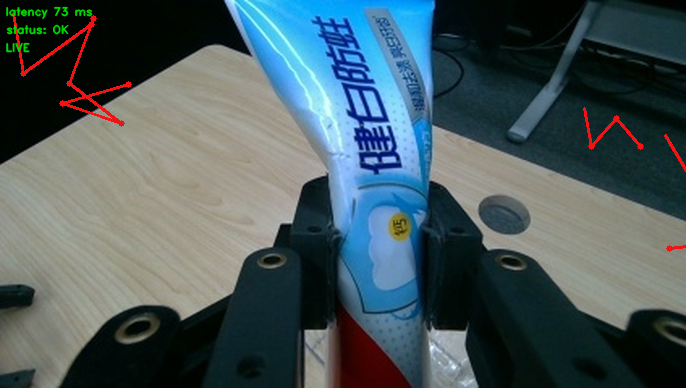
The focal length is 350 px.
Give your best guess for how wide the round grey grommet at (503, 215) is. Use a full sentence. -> The width across the round grey grommet at (503, 215) works out to 49 mm.
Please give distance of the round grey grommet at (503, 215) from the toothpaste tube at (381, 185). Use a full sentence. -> The distance separating the round grey grommet at (503, 215) and the toothpaste tube at (381, 185) is roughly 309 mm.
